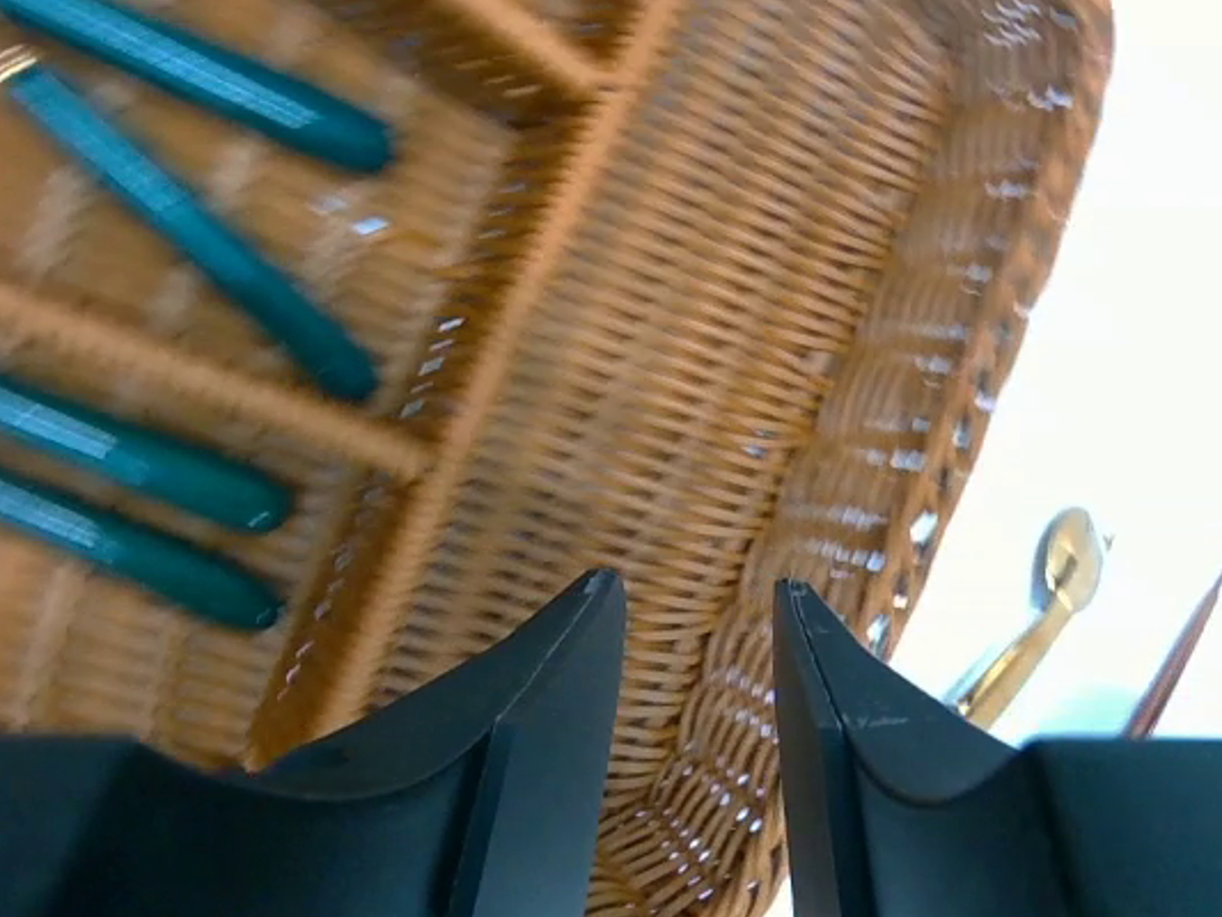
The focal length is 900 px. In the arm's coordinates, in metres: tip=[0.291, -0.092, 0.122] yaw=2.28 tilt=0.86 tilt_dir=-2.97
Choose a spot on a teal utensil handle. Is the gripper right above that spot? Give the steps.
Teal utensil handle: at (200, 72)
Where the gripper would land: (505, 497)
Offset right in the image ~ -0.063 m
Offset up in the image ~ 0.095 m
Image right, in the arm's axes = (cos(yaw), sin(yaw)) = (cos(2.28), sin(2.28)) = (-0.651, 0.759)
Image up, in the arm's axes = (-sin(yaw), cos(yaw)) = (-0.759, -0.651)
Move = offset right * image right + offset up * image up = -0.063 * (-0.651, 0.759) + 0.095 * (-0.759, -0.651) = (-0.031, -0.110) m
Goal = tip + move = (0.291, -0.092) + (-0.031, -0.110) = (0.260, -0.202) m
Length of the move = sqrt((-0.031)**2 + (-0.110)**2) = 0.114 m
Lined up (within 0.02 m)? 0.114 >= 0.02, so no
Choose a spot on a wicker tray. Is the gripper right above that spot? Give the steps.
Wicker tray: at (688, 278)
Where the gripper would land: (505, 497)
Offset right in the image ~ 0.053 m
Offset up in the image ~ 0.059 m
Image right, in the arm's axes = (cos(yaw), sin(yaw)) = (cos(2.28), sin(2.28)) = (-0.651, 0.759)
Image up, in the arm's axes = (-sin(yaw), cos(yaw)) = (-0.759, -0.651)
Move = offset right * image right + offset up * image up = 0.053 * (-0.651, 0.759) + 0.059 * (-0.759, -0.651) = (-0.079, 0.002) m
Goal = tip + move = (0.291, -0.092) + (-0.079, 0.002) = (0.212, -0.090) m
Length of the move = sqrt((-0.079)**2 + 0.002**2) = 0.079 m
Lined up (within 0.02 m)? 0.079 >= 0.02, so no
